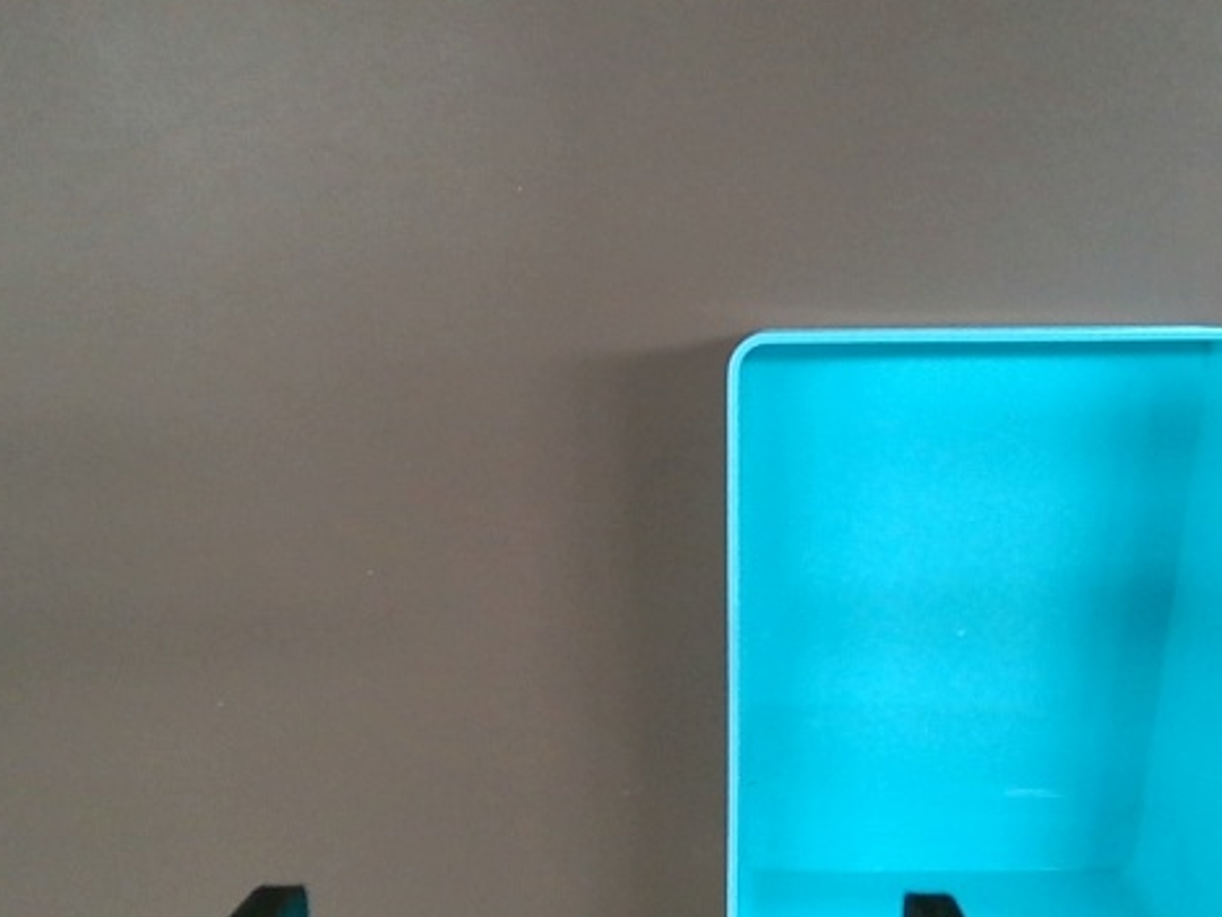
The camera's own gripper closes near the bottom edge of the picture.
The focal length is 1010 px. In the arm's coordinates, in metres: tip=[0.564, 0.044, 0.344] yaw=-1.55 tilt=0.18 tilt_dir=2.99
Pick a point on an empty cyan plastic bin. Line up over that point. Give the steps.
Empty cyan plastic bin: pixel (1012, 673)
Spot straight below the gripper: (672, 467)
Gap right in the image ≈ 0.177 m
Gap up in the image ≈ -0.112 m
Image right, in the arm's axes = (cos(yaw), sin(yaw)) = (cos(-1.55), sin(-1.55)) = (0.021, -1.000)
Image up, in the arm's axes = (-sin(yaw), cos(yaw)) = (1.000, 0.021)
Move = gap right · image right + gap up · image up = 0.177 · (0.021, -1.000) + (-0.112) · (1.000, 0.021) = (-0.108, -0.179) m
New position = tip + move = (0.564, 0.044) + (-0.108, -0.179) = (0.456, -0.135) m
Length of the move = √((-0.108)² + (-0.179)²) = 0.209 m
Lined up before the move (within 0.02 m)? 0.209 ≥ 0.02, so no
